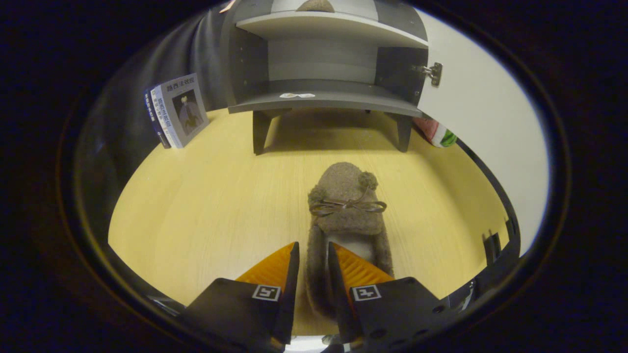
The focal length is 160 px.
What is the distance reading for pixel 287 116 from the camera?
43.3 cm

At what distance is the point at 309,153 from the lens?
1.005ft

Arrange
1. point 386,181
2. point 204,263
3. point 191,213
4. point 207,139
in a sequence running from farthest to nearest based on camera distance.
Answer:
point 207,139
point 386,181
point 191,213
point 204,263

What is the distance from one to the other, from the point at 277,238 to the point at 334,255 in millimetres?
94

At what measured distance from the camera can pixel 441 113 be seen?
0.612ft

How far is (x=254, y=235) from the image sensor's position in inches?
7.30

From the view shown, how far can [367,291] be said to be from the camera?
64mm

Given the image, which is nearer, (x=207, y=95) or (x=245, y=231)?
(x=245, y=231)

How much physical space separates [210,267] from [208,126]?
1.604 feet

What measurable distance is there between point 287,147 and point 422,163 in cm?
30.3

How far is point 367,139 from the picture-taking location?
358mm

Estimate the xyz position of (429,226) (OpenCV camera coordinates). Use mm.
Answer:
(174, 78, 200)

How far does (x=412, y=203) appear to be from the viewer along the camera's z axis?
0.758 ft

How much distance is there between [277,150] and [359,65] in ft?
1.415

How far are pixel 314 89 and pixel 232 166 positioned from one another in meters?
0.238

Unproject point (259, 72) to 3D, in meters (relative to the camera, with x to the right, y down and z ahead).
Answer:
(-0.141, -0.305, 0.277)

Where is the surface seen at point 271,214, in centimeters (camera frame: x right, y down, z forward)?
(-6.4, 5.0, 21.0)

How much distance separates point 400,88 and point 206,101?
2.647 ft

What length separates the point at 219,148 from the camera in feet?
1.036

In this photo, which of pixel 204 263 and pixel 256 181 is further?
pixel 256 181

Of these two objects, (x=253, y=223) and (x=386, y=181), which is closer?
(x=253, y=223)

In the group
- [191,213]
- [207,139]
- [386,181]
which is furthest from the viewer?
[207,139]

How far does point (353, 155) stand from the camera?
310mm
